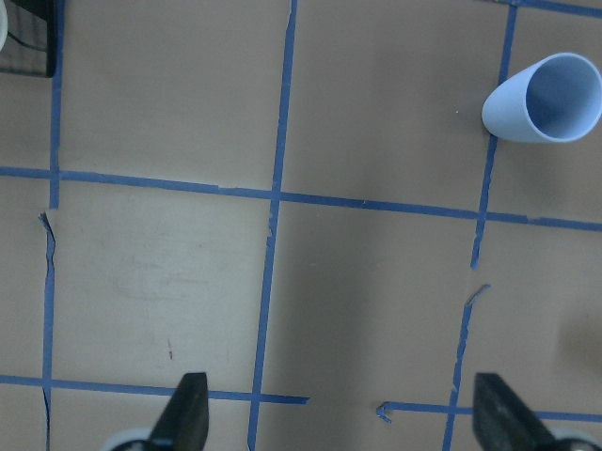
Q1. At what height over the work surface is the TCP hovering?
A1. 341 millimeters

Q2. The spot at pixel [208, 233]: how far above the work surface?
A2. 0 millimeters

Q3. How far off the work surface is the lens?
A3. 492 millimeters

